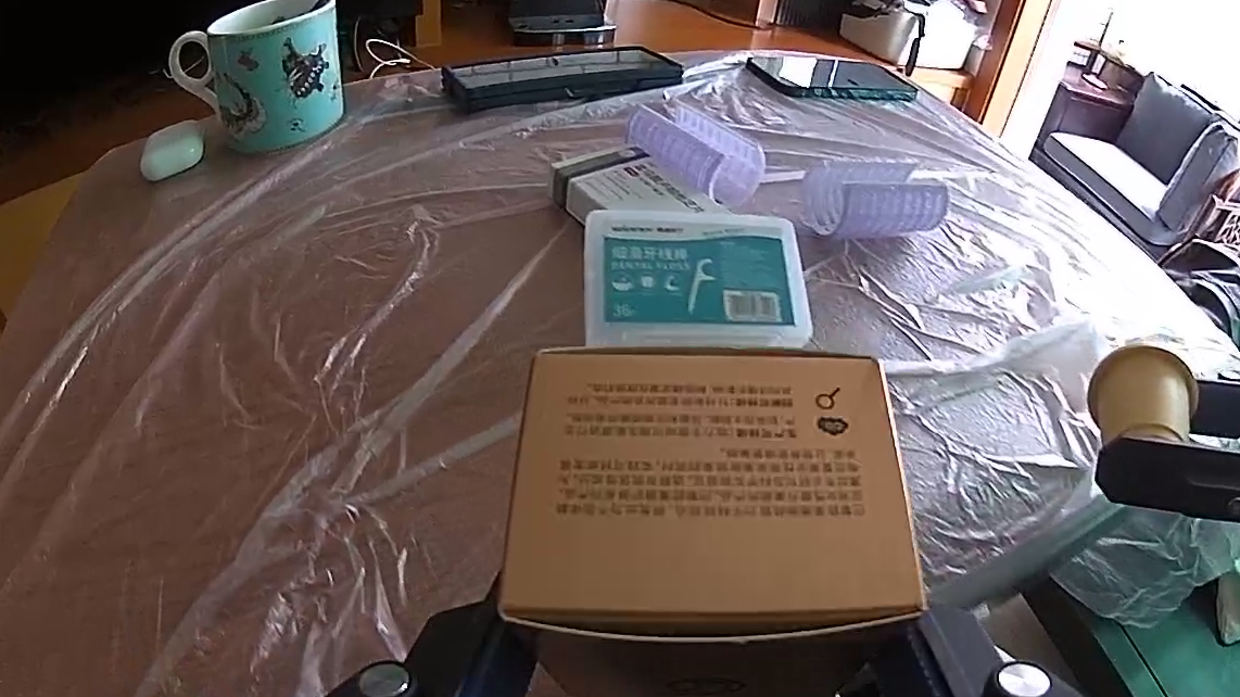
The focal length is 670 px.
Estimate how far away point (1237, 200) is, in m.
1.611
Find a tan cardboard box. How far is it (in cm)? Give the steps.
Position in the image: (712, 494)
Opposite edges: (508, 528), (912, 534)
Apparent size = √((912 − 508)² + (534 − 528)²) = 404 px
True size ≈ 5.5 cm
Distance from the camera = focal length × true size / apparent size = 670 × 5.5 / 404 = 9.1 cm
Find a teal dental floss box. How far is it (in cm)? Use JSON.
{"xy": [696, 277], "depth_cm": 23.2}
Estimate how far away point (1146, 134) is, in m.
2.071
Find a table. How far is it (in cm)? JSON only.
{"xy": [218, 391], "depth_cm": 20.0}
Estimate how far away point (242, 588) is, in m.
0.154
